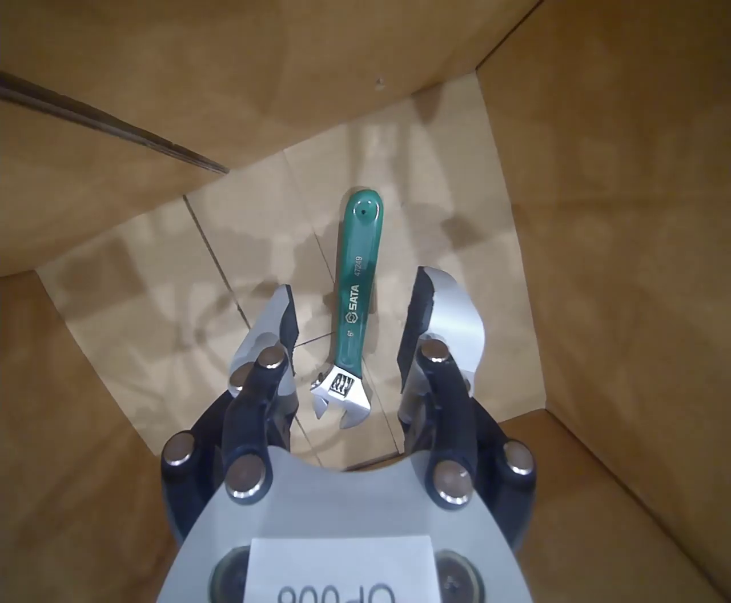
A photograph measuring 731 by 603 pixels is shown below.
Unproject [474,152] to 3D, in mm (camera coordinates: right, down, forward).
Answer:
(160, -185, 356)

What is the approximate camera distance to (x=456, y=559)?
67mm

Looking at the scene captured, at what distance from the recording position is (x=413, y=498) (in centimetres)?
7.5

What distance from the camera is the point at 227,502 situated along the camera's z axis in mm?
73

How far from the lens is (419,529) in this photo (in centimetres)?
7.0

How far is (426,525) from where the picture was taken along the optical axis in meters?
0.071

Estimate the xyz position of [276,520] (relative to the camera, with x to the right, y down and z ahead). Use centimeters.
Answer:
(-2.1, 6.2, 7.1)

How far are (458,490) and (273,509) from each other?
5.2 cm

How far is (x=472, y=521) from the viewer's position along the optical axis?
7.2 cm

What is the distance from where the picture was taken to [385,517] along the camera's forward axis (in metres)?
0.072

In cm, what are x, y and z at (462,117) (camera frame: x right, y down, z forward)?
(14.1, -22.6, 34.6)

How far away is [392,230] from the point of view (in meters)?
0.378

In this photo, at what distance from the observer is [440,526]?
0.071 m
